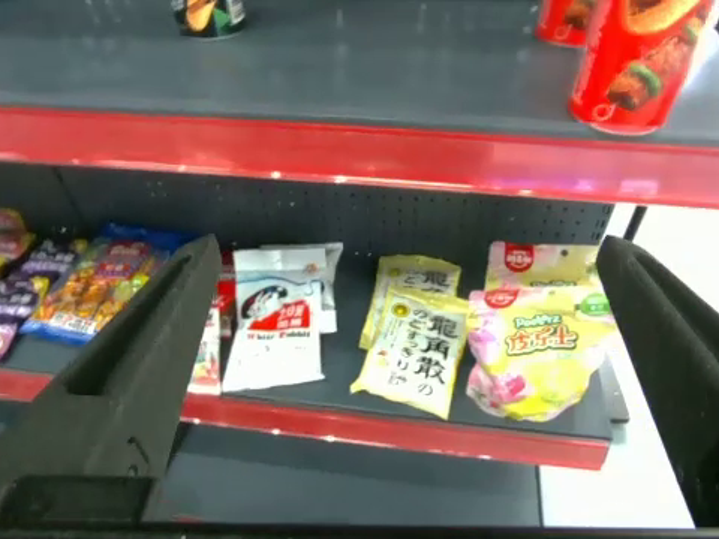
### Which is at a greater distance from the camera, the surface at (288, 219) or the surface at (181, 321)?
Farther: the surface at (288, 219)

### What's the camera depth reading for the candy packets at pixel (415, 337) in millimetres? Roughly is fine.
Depth: 709 millimeters.

### Depth reading at the surface at (465, 297) in millimetres? Roughly is fine.
I'd say 789 millimeters.

### Give me the range from the camera to the surface at (489, 226). Use millimetres. Roughly is fine.
Depth: 778 millimeters.

